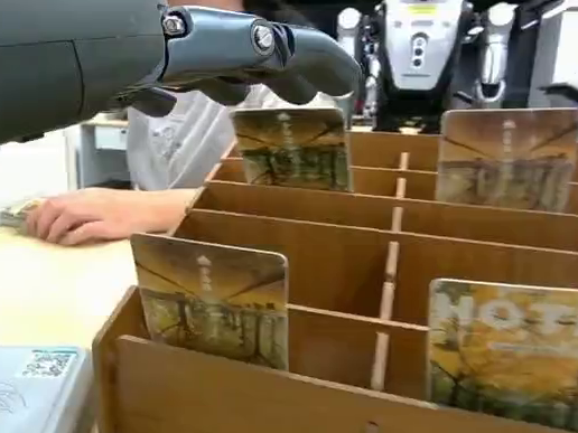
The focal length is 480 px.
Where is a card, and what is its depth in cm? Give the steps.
Position in the image: (214, 286)
Opposite edges: (140, 290), (286, 312)
Span in the image = √((286 - 140)² + (312 - 290)²) = 148 px
Real span ≈ 5.4 cm
Depth = focal length · real span / span in the image = 480 · 5.4 / 148 = 17.5 cm
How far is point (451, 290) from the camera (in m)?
0.13
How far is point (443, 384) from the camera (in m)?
0.15
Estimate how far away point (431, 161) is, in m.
0.28
